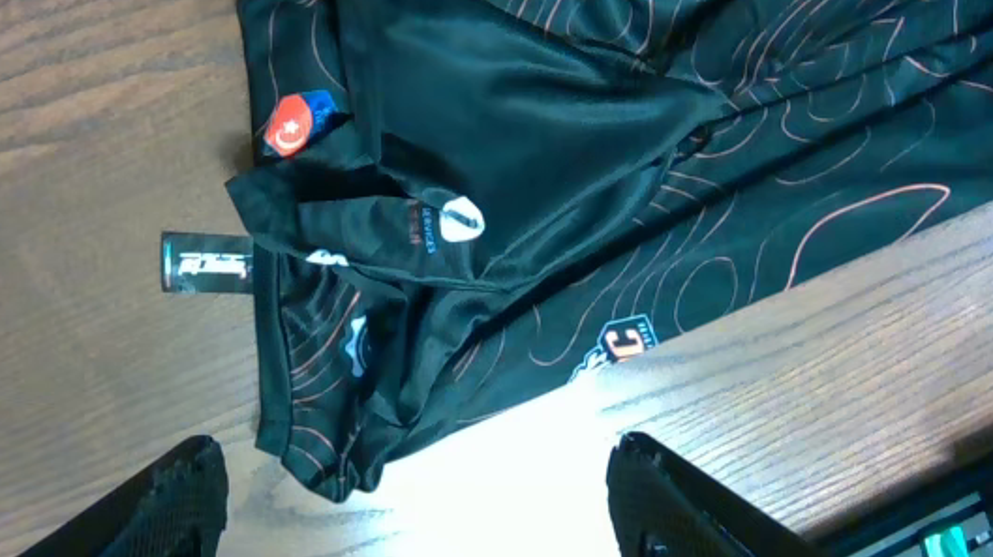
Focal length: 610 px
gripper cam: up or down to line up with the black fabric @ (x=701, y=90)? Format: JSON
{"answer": "up"}
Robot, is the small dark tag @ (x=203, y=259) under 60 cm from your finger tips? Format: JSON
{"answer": true}
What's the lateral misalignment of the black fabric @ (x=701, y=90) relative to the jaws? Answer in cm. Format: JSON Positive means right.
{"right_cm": 13.9}
